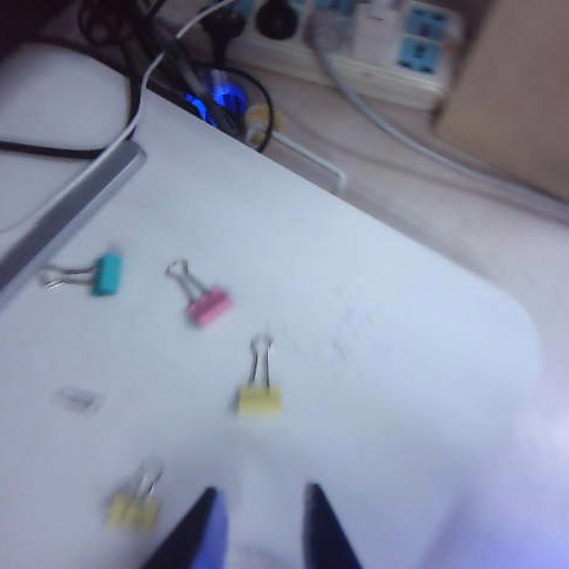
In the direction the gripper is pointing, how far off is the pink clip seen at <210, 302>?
23.1 cm

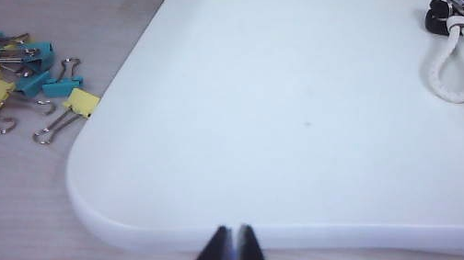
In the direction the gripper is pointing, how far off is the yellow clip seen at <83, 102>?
19.0 cm

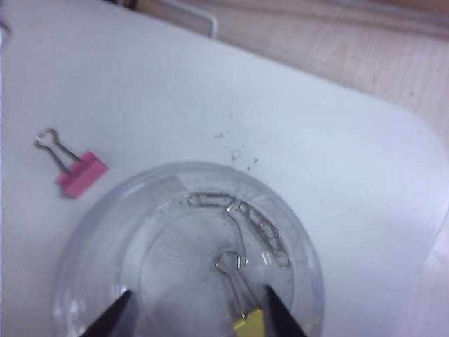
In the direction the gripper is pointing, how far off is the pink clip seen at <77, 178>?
9.4 cm

